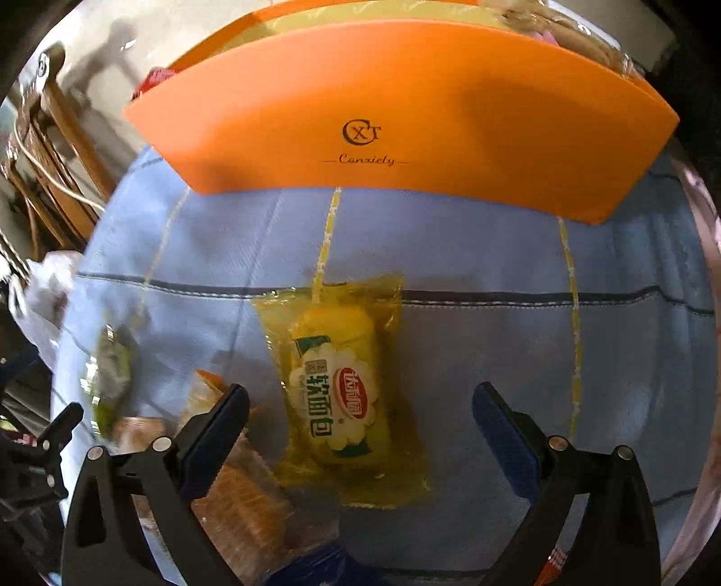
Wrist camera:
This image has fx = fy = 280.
[INFO] yellow soft-bread packet position in the image: <338, 388>
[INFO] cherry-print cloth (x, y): Not visible.
[INFO] range to the point at <463, 232>: 149 millimeters.
